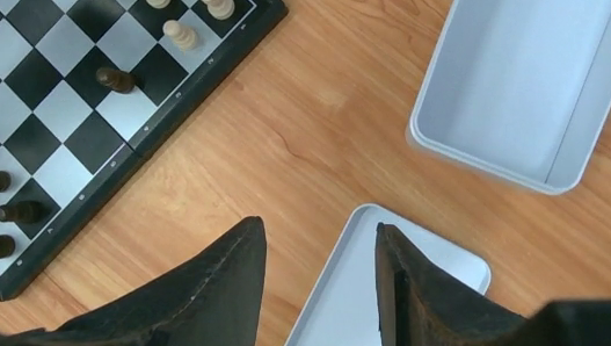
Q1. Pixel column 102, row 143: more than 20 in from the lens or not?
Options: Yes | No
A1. No

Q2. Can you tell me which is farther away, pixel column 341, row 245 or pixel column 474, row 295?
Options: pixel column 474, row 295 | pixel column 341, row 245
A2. pixel column 341, row 245

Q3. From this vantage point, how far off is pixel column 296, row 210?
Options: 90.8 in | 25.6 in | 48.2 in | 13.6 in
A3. 13.6 in

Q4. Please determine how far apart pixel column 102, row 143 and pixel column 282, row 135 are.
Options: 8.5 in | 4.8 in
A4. 4.8 in

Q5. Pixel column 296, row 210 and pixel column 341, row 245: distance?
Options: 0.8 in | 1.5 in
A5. 1.5 in

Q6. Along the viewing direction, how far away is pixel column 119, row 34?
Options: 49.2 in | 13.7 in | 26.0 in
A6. 13.7 in

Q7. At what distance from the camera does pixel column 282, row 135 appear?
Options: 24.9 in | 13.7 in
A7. 13.7 in

